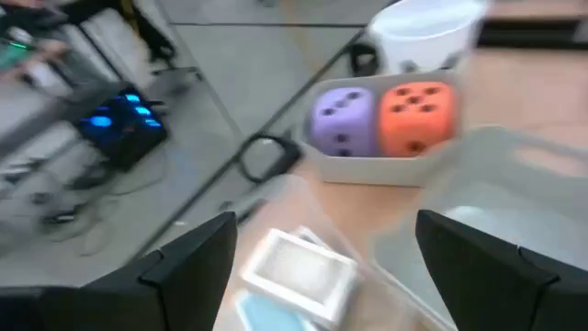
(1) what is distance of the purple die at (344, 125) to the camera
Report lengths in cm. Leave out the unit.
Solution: 36.5
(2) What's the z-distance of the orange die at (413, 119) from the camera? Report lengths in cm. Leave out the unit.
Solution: 33.2
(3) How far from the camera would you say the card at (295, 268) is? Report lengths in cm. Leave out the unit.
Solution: 28.2
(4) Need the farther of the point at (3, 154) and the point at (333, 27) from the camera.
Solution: point at (333, 27)
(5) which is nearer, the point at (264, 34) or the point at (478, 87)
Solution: point at (478, 87)
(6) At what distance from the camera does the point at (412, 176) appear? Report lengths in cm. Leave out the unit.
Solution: 34.7
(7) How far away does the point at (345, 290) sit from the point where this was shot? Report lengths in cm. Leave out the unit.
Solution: 27.5
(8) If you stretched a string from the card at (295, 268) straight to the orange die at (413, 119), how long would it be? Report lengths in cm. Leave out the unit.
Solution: 20.5
